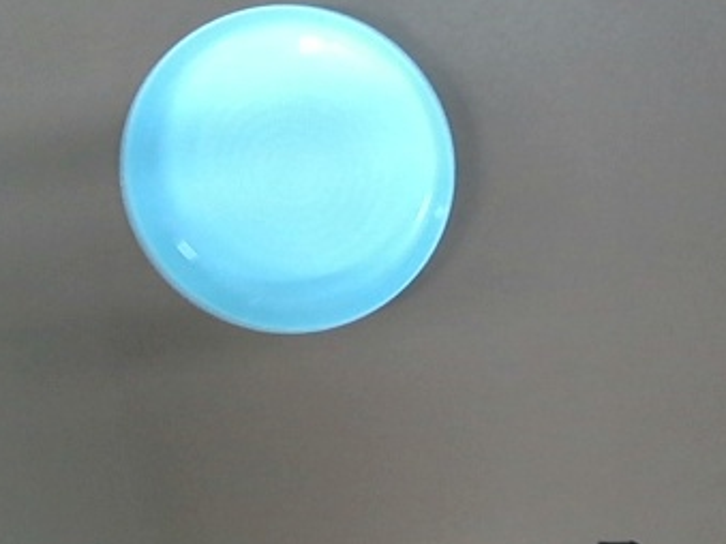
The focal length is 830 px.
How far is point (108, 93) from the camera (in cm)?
46.6
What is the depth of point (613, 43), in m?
0.469
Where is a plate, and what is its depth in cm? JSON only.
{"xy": [285, 138], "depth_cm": 47.6}
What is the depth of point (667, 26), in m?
0.468
